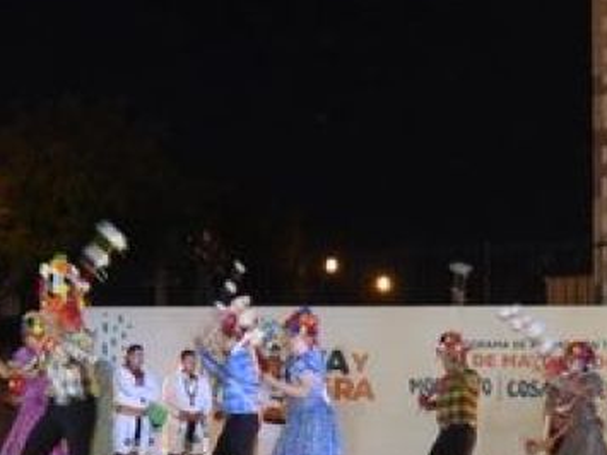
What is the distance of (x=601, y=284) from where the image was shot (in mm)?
20730

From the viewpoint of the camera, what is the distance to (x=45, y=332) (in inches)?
438

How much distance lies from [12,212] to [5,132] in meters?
2.14

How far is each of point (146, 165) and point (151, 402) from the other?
58.5ft

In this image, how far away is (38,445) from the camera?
11.1 m

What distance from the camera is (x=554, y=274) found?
21.1 m

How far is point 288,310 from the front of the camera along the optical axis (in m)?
18.5

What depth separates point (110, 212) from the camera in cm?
3335

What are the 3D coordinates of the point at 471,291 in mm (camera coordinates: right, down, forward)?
(2237, 857, 19548)

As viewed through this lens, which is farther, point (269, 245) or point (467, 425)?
point (269, 245)

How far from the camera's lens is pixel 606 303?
20.3m

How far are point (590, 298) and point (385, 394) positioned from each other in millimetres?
4643

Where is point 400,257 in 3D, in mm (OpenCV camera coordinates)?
(1323, 407, 19845)

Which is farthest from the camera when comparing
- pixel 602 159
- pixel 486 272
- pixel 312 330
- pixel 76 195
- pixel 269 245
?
pixel 269 245

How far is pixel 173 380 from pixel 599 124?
845 cm

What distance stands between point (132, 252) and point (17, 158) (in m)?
3.74

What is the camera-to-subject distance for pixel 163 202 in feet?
113

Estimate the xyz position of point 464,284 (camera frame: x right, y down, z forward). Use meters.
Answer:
(2.10, 0.75, 19.12)

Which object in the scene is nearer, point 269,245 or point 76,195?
point 76,195

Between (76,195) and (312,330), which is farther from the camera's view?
(76,195)

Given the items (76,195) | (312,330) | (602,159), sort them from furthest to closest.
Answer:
(76,195) > (602,159) > (312,330)

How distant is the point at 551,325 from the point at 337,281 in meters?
3.67

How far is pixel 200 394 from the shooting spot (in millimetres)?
17170
